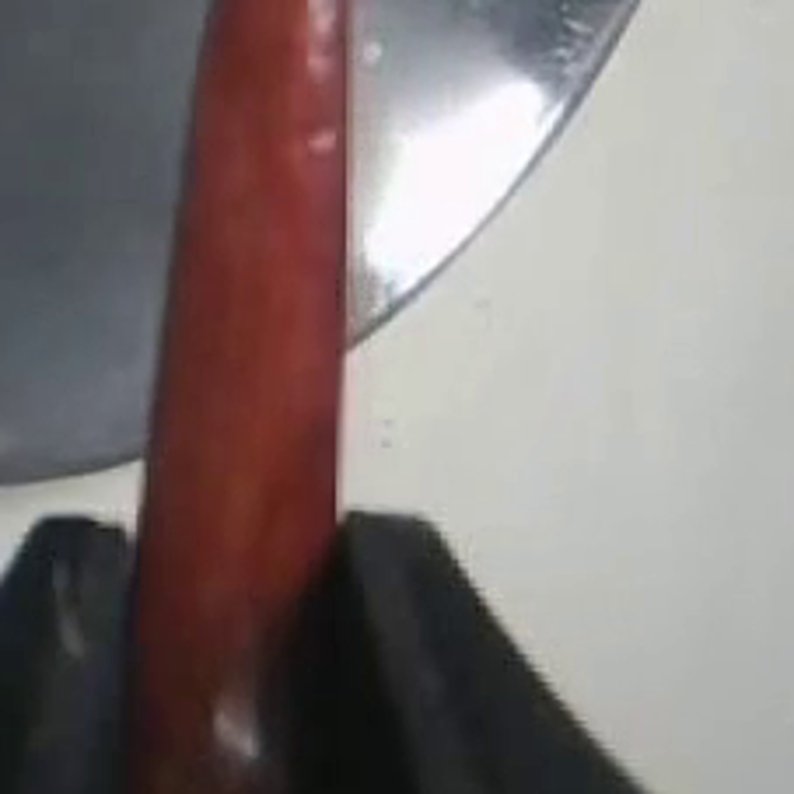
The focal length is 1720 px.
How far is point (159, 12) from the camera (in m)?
0.247
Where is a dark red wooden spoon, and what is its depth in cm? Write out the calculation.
Location: (239, 487)
Edge pixels: (185, 179), (349, 192)
Apparent span = sqrt((349 - 185)**2 + (192 - 179)**2) = 165 px
Real span ~ 1.1 cm
Distance from the camera = focal length * real span / apparent span = 1720 * 1.1 / 165 = 11.5 cm
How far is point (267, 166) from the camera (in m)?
0.108
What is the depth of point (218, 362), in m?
0.108
